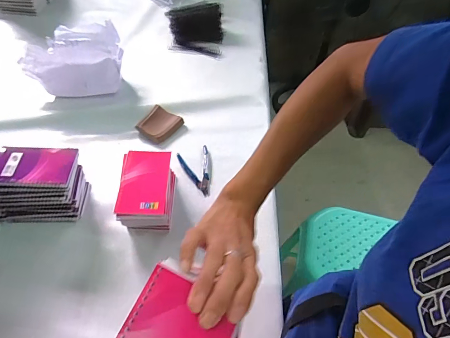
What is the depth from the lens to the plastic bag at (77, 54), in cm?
85.1
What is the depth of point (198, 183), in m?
0.70
